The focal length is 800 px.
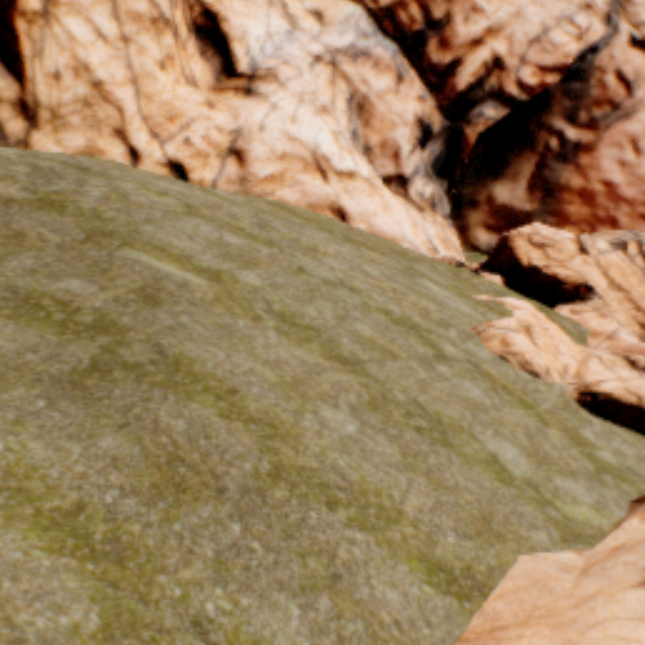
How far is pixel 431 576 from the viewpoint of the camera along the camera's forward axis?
9558 millimetres

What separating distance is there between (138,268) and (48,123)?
10491 mm

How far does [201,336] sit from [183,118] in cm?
1569

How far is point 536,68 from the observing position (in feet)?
117

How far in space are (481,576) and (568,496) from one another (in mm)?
3318

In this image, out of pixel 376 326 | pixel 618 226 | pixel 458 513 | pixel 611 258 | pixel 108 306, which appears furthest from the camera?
pixel 618 226

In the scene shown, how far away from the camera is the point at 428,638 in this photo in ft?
28.5

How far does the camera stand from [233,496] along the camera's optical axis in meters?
9.50

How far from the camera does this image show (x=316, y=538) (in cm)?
923

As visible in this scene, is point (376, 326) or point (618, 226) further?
point (618, 226)

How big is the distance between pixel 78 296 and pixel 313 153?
1728cm

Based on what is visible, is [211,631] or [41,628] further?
[211,631]

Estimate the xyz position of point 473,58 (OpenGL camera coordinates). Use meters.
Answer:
(6.59, 11.41, -34.27)

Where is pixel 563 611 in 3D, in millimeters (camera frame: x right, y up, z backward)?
(2780, -3305, -9100)

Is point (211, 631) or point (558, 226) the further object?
point (558, 226)

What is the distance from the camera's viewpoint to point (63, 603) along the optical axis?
7.51 meters

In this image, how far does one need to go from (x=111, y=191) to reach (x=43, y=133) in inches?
243

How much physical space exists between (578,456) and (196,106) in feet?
59.9

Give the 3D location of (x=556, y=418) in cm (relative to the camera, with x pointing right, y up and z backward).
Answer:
(453, -185, -1527)

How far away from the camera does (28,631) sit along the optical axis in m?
7.04

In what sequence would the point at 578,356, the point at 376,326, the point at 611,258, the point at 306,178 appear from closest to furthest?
the point at 376,326 < the point at 578,356 < the point at 611,258 < the point at 306,178

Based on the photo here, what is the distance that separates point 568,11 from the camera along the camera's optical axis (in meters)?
36.3

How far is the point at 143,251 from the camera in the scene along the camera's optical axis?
49.9ft
